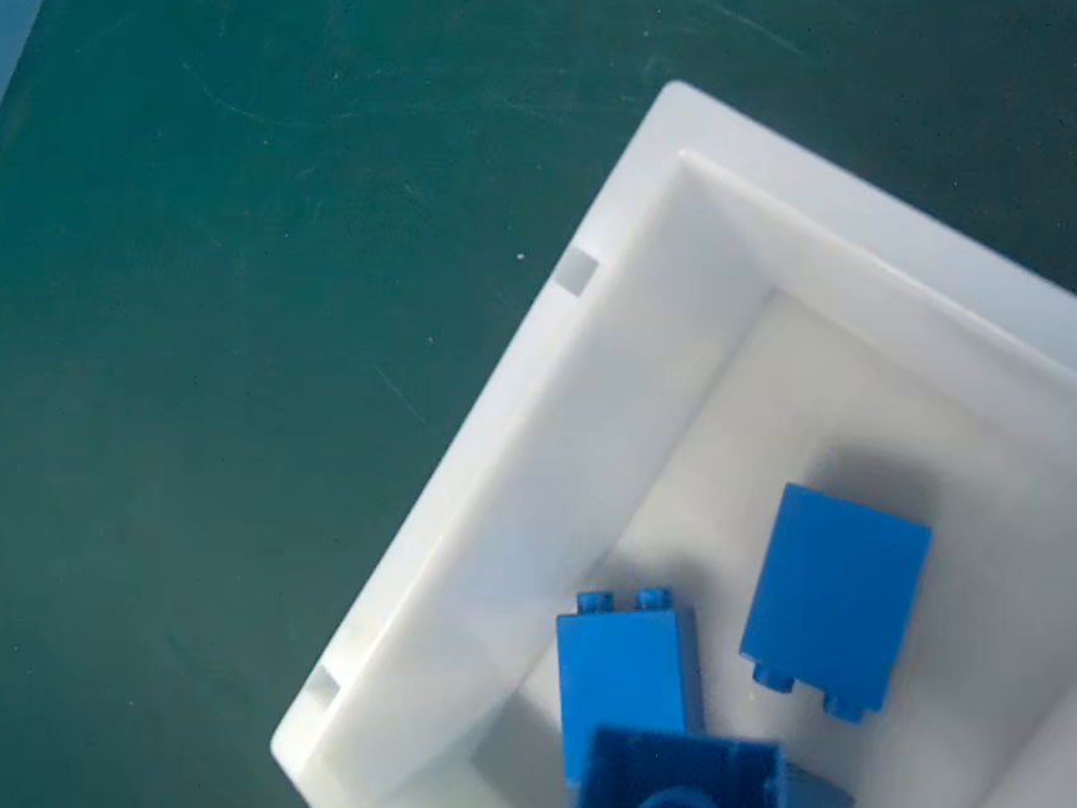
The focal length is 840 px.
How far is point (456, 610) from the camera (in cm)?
16.9
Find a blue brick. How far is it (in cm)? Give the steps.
Location: (849, 554)
Opposite edges: (809, 685), (861, 506)
Apparent span = √((861 − 809)² + (685 − 506)²) = 186 px
Real span ≈ 3.9 cm
Depth = focal length × real span / apparent span = 840 × 3.9 / 186 = 17.6 cm
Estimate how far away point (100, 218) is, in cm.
33.6
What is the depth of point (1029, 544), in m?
0.18
